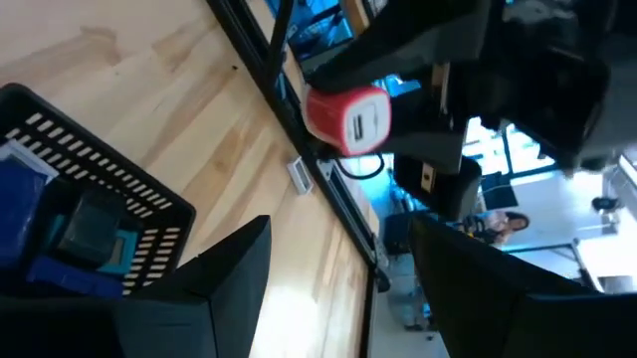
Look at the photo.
In camera coordinates, the red block has a depth of 0.14 meters.
At its longest, the red block measures roughly 0.04 meters.
The real width of the red block is roughly 0.03 meters.
